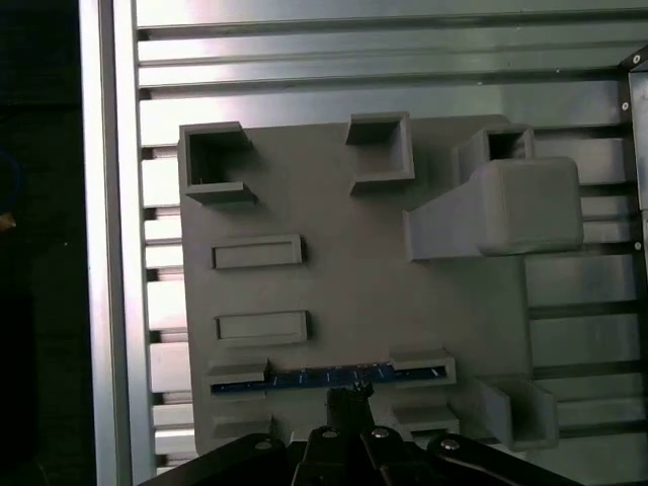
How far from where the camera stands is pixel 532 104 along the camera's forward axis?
0.27 meters

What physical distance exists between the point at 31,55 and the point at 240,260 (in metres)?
1.27

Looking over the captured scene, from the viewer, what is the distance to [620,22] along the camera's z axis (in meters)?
0.27

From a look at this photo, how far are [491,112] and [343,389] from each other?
20.8 centimetres

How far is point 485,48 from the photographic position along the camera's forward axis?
10.55 inches

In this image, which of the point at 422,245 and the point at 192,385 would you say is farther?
the point at 192,385

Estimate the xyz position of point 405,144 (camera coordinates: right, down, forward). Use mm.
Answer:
(46, -57, 221)

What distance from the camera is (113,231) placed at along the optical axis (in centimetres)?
26.0

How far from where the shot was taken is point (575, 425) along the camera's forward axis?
26.1 cm

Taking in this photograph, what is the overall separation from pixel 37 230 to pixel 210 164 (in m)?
1.10

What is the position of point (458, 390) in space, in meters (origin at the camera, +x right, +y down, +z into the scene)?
(0.086, 0.090, 0.254)

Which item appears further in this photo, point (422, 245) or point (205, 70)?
point (205, 70)

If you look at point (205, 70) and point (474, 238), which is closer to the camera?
point (474, 238)

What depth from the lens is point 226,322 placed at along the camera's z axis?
0.24 metres

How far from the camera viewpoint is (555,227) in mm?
117

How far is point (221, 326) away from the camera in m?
0.24

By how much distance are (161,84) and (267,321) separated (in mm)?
171
